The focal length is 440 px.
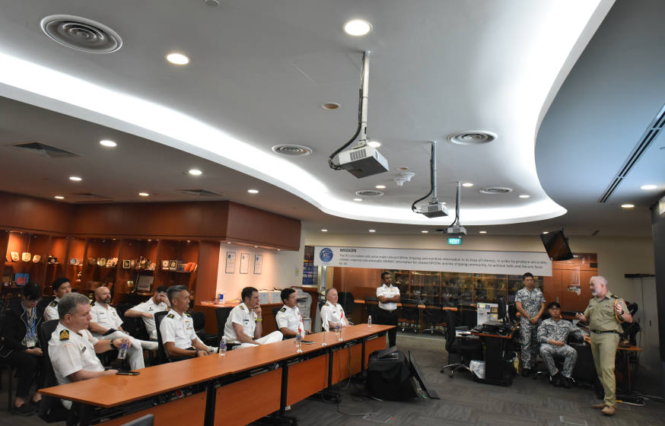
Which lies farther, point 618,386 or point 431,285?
point 431,285

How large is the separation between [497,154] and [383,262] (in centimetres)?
611

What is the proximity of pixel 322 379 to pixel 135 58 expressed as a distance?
376 centimetres

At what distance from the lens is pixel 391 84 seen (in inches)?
146

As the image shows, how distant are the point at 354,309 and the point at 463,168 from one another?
7.44 meters

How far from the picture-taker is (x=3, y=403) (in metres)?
4.67

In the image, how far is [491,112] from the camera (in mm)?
4266

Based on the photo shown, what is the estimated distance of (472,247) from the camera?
40.0 ft

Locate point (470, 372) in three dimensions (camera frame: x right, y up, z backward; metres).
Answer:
(2.27, -2.62, -7.14)

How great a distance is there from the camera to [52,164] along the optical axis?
5707 mm

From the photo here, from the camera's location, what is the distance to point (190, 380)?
2.97 m

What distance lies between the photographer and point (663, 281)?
585 cm

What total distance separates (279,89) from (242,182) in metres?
2.60

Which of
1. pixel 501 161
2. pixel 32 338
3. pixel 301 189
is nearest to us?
pixel 32 338

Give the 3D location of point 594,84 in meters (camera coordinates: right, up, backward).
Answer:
(1.64, 0.81, -2.73)

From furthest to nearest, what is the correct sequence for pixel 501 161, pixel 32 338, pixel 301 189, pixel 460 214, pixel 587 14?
1. pixel 460 214
2. pixel 301 189
3. pixel 501 161
4. pixel 32 338
5. pixel 587 14

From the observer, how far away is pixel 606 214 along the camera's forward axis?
7.60m

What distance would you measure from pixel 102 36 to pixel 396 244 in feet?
36.1

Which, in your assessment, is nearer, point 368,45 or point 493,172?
point 368,45

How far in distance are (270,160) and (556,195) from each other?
4.14 m

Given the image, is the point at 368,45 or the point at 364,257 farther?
the point at 364,257

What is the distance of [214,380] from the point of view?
3283 millimetres

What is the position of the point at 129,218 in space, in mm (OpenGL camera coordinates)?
(-4070, -115, -8734)
